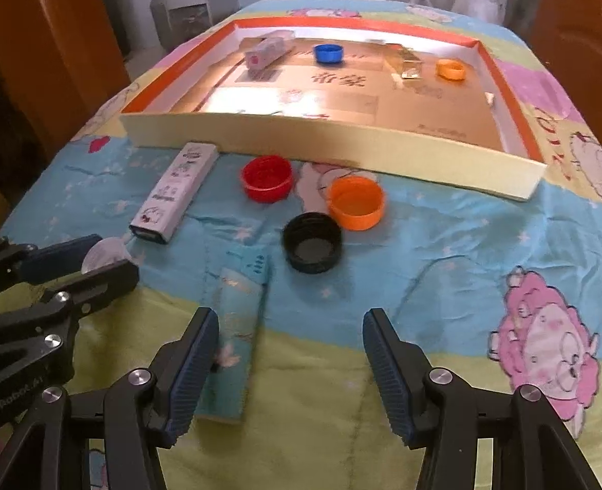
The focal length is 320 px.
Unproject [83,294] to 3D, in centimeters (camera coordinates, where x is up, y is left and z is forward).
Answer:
(-2.4, 9.9, 12.0)

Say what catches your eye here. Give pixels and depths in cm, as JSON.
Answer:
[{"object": "tray", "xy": [330, 137], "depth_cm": 17.6}, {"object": "teal box", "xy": [235, 343], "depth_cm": 12.6}, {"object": "blue cap", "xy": [328, 54], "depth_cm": 26.7}]

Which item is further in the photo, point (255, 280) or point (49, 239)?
point (49, 239)

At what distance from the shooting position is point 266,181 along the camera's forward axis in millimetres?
186

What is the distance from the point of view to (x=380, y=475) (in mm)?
98

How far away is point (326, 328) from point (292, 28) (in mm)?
345

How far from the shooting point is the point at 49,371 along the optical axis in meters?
0.082

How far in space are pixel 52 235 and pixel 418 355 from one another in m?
0.235

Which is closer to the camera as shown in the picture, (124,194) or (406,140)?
(406,140)

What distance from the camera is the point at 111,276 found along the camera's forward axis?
135 mm

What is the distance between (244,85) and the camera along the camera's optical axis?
0.261 meters

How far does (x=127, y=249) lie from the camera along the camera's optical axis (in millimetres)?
168

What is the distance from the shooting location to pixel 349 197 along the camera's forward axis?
168mm

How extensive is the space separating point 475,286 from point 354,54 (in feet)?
0.890

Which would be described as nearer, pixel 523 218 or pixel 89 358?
pixel 89 358

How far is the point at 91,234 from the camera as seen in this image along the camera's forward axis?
0.575ft

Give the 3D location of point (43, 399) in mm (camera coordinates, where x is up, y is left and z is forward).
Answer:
(-42, 68, 56)

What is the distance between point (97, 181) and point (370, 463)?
0.814 feet
